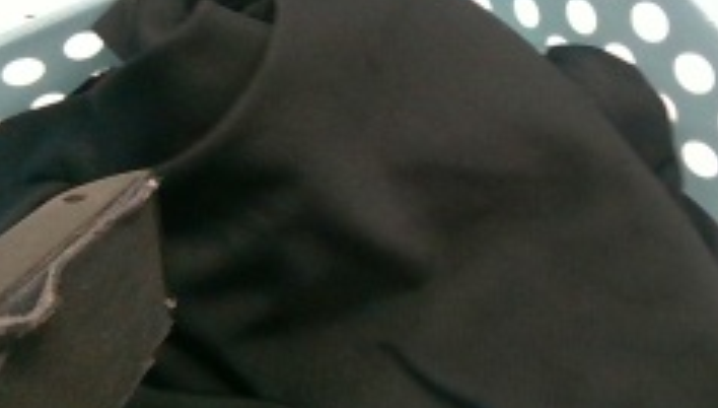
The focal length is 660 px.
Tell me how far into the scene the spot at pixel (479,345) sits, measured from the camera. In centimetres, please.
approx. 13.1 cm

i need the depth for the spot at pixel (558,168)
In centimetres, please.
approx. 13.3 cm

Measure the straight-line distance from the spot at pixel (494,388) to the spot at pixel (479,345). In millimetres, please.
approx. 9 mm

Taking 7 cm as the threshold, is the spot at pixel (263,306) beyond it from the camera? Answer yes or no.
yes

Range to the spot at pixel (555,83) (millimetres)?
approx. 138 mm

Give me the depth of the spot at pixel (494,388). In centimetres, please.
approx. 12.8 cm

